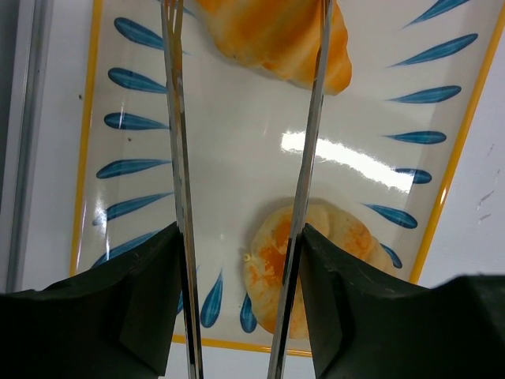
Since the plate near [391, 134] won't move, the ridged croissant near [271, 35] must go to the right in the image to meet it.
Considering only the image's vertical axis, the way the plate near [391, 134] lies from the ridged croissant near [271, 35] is down.
